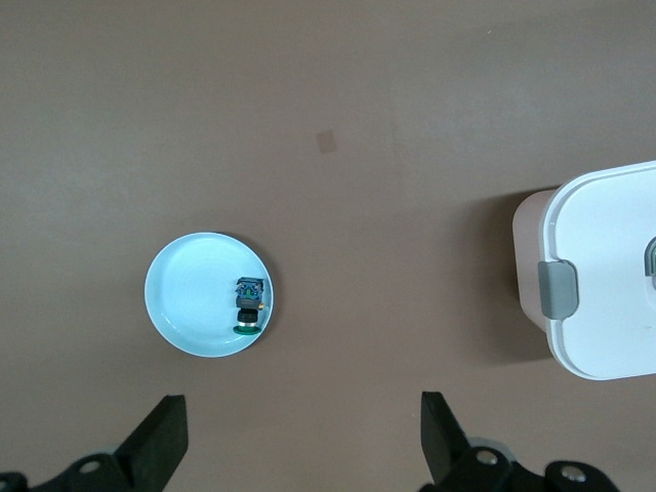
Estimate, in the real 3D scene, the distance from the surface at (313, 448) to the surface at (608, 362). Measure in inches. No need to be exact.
17
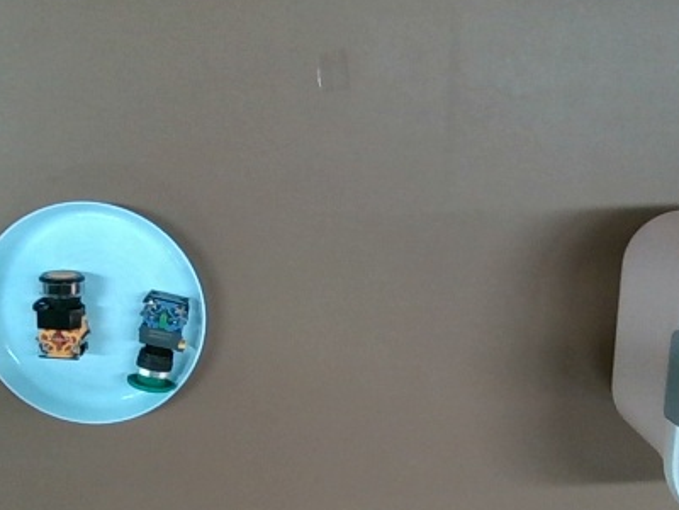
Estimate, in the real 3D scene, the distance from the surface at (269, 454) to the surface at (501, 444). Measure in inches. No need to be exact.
8
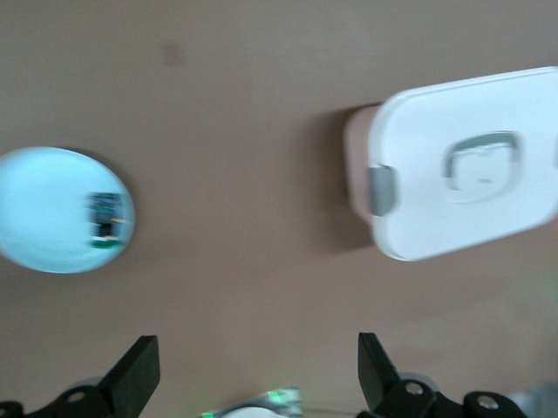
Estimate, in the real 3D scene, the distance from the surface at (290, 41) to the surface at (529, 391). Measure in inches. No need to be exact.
41
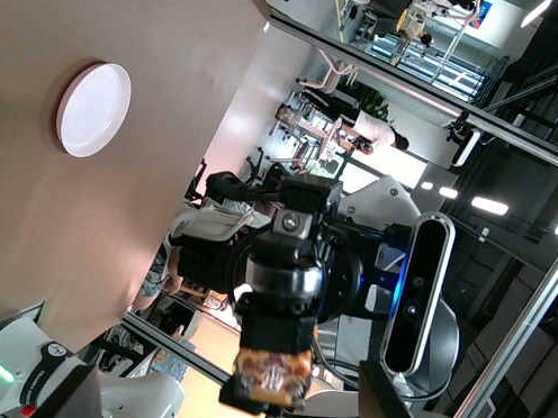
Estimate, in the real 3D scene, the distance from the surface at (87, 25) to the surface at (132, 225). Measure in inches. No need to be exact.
26
